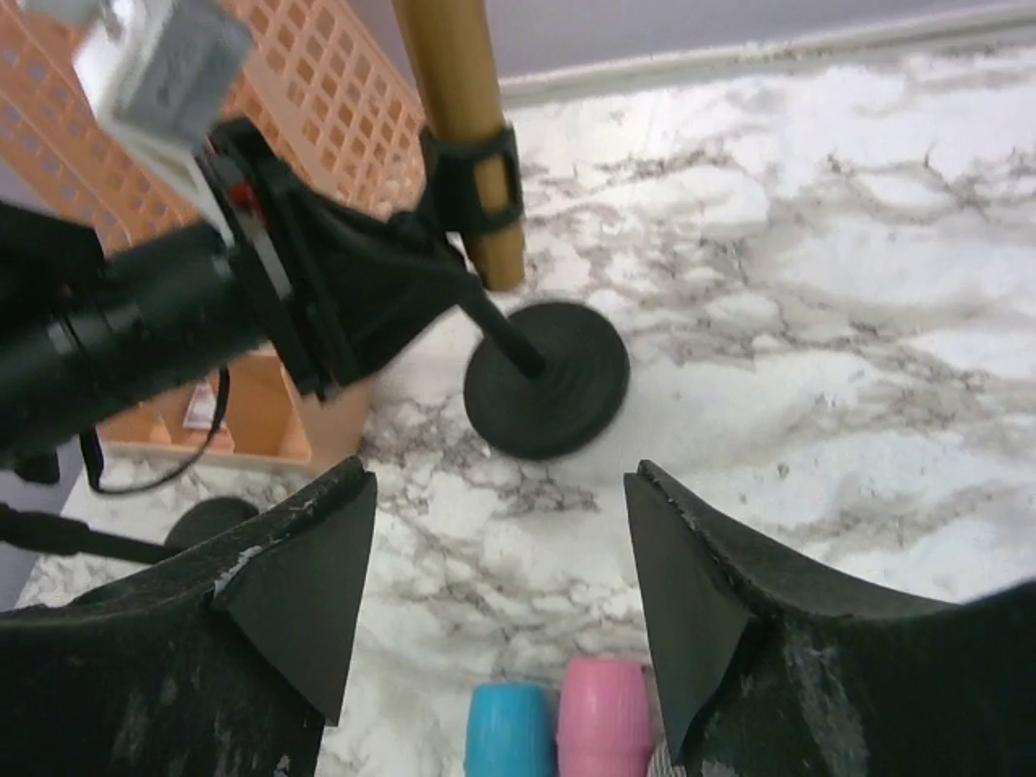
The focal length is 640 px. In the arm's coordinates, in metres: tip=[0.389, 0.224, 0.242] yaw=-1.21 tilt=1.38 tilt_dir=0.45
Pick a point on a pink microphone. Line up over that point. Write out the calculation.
Pink microphone: pixel (606, 740)
Where the gripper would land: (702, 615)
Offset right in the image ~ -0.043 m
Offset up in the image ~ -0.057 m
Image right, in the arm's axes = (cos(yaw), sin(yaw)) = (cos(-1.21), sin(-1.21)) = (0.353, -0.936)
Image up, in the arm's axes = (-sin(yaw), cos(yaw)) = (0.936, 0.353)
Move = offset right * image right + offset up * image up = -0.043 * (0.353, -0.936) + (-0.057) * (0.936, 0.353) = (-0.069, 0.020) m
New position = tip + move = (0.389, 0.224) + (-0.069, 0.020) = (0.320, 0.244) m
Distance to move = sqrt((-0.069)**2 + 0.020**2) = 0.072 m
Lined up before moving (within 0.02 m)? 0.072 >= 0.02, so no
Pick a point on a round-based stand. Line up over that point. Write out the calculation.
Round-based stand: pixel (538, 420)
Where the gripper would land: (702, 615)
Offset right in the image ~ -0.081 m
Offset up in the image ~ 0.122 m
Image right, in the arm's axes = (cos(yaw), sin(yaw)) = (cos(-1.21), sin(-1.21)) = (0.353, -0.936)
Image up, in the arm's axes = (-sin(yaw), cos(yaw)) = (0.936, 0.353)
Move = offset right * image right + offset up * image up = -0.081 * (0.353, -0.936) + 0.122 * (0.936, 0.353) = (0.086, 0.119) m
New position = tip + move = (0.389, 0.224) + (0.086, 0.119) = (0.475, 0.343) m
Distance to move = sqrt(0.086**2 + 0.119**2) = 0.147 m
Lined up before moving (within 0.02 m)? 0.147 >= 0.02, so no
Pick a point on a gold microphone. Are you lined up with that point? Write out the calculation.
Gold microphone: pixel (447, 41)
Where the gripper would land: (702, 615)
Offset right in the image ~ -0.021 m
Offset up in the image ~ 0.175 m
Image right, in the arm's axes = (cos(yaw), sin(yaw)) = (cos(-1.21), sin(-1.21)) = (0.353, -0.936)
Image up, in the arm's axes = (-sin(yaw), cos(yaw)) = (0.936, 0.353)
Move = offset right * image right + offset up * image up = -0.021 * (0.353, -0.936) + 0.175 * (0.936, 0.353) = (0.156, 0.081) m
New position = tip + move = (0.389, 0.224) + (0.156, 0.081) = (0.545, 0.305) m
Distance to move = sqrt(0.156**2 + 0.081**2) = 0.176 m
Lined up (within 0.02 m)? 0.176 >= 0.02, so no
